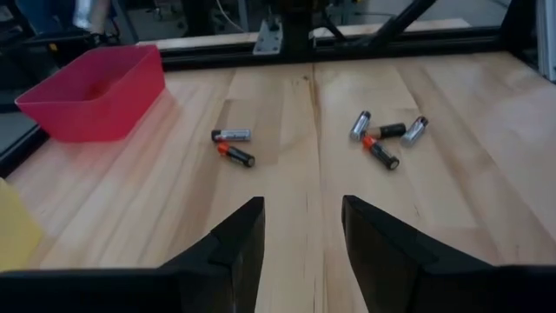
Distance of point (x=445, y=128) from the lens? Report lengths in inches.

13.4 in

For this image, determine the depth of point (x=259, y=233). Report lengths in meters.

0.087 m

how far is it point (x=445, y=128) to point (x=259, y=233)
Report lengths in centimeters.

33.5 cm

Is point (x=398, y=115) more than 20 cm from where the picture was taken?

Yes

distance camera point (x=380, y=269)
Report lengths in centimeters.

7.6 cm

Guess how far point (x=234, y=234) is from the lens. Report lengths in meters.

0.072 m

